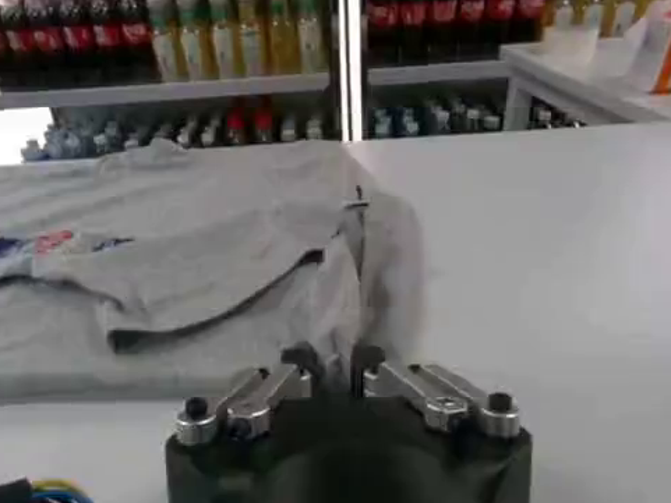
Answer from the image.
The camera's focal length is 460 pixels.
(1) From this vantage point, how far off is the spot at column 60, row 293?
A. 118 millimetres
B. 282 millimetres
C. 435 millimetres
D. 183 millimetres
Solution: B
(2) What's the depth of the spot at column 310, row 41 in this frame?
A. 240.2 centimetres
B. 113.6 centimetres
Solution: B
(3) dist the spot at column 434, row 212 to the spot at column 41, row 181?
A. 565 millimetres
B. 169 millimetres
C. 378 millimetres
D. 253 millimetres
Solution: C
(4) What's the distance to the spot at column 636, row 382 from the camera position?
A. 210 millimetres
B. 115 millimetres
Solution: A
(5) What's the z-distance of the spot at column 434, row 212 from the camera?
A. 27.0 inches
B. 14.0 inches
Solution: B
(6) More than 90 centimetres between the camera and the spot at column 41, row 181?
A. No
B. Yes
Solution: A
